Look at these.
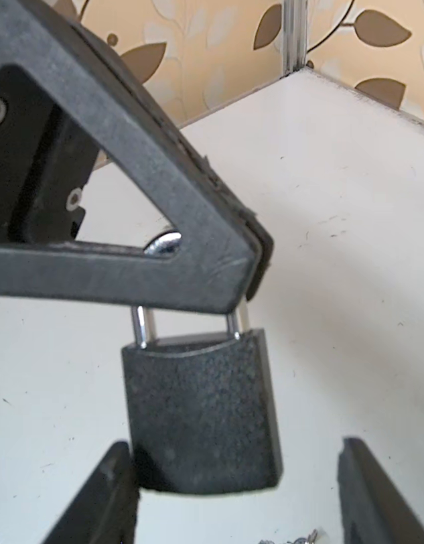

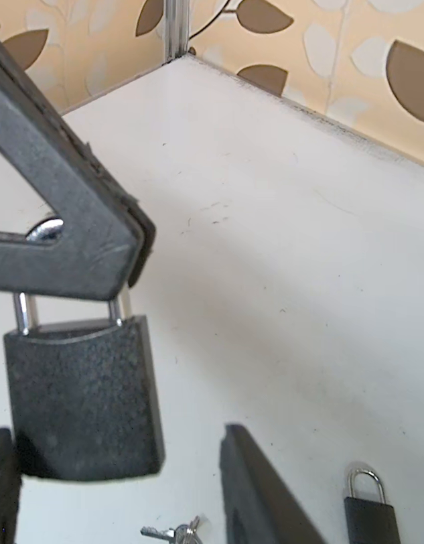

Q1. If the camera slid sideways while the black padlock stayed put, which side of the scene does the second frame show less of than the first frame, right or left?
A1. left

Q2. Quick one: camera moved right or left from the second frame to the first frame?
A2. left

